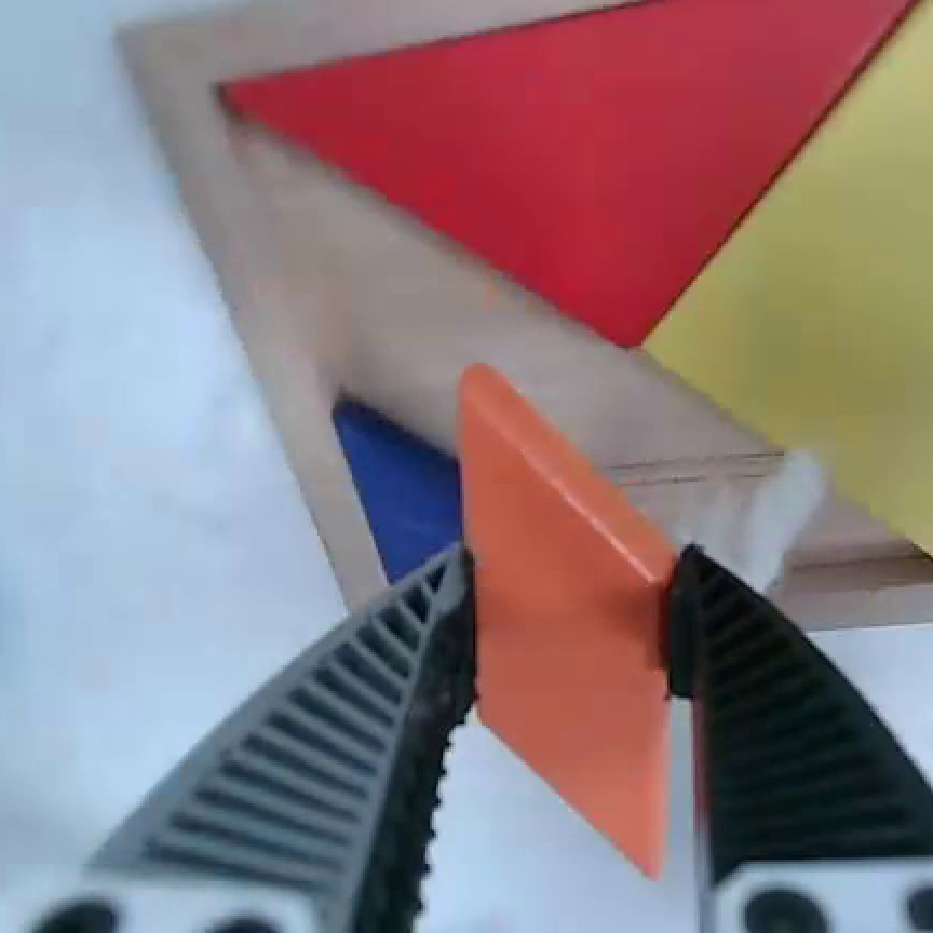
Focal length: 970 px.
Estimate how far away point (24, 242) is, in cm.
15.7
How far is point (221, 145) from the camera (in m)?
0.146
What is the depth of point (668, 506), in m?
0.178
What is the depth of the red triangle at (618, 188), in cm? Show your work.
Real size: about 4.7 cm
Edges: (584, 15), (647, 332)
Size in pixels = sqrt((647 - 584)^2 + (332 - 15)^2) = 323 px
Distance = focal length * real size / size in pixels = 970 * 4.7 / 323 = 14.1 cm
